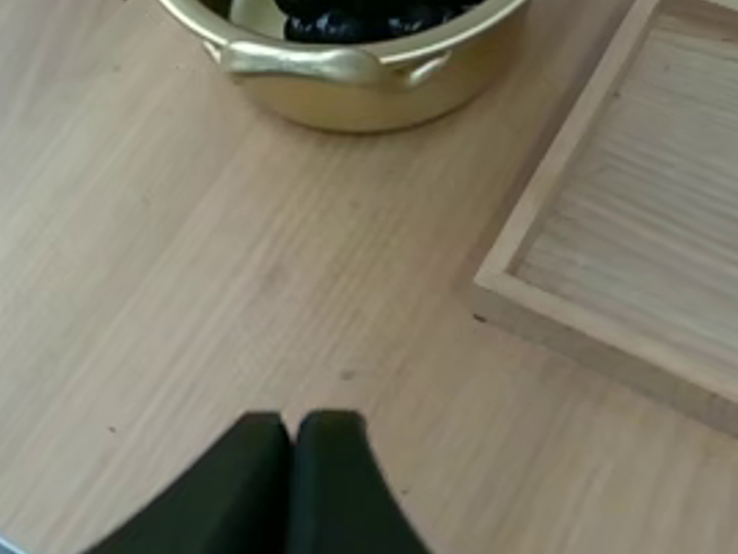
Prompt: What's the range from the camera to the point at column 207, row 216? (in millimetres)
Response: 411

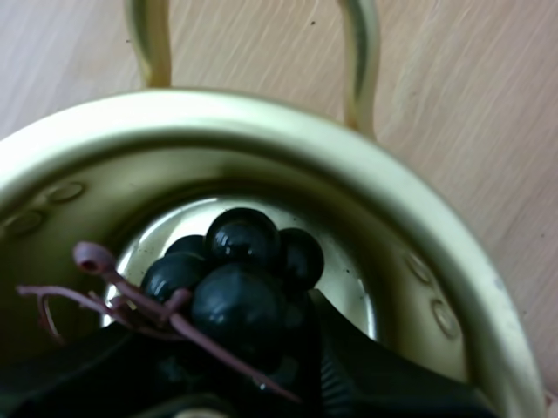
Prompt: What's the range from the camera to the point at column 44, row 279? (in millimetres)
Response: 109

